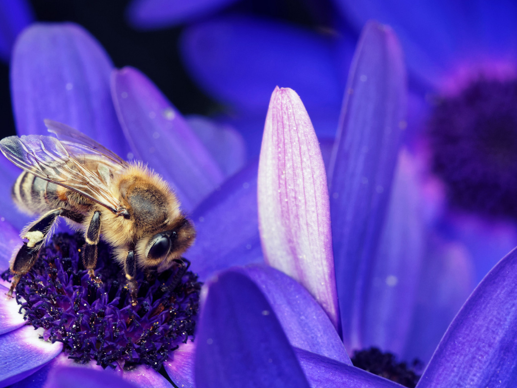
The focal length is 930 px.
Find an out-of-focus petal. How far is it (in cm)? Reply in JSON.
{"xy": [364, 166], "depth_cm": 6.3}
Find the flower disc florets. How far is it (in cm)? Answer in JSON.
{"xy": [105, 307], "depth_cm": 6.3}
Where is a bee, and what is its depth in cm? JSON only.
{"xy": [95, 204], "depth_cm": 6.3}
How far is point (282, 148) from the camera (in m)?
0.06
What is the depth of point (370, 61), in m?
0.07
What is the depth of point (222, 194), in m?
0.07
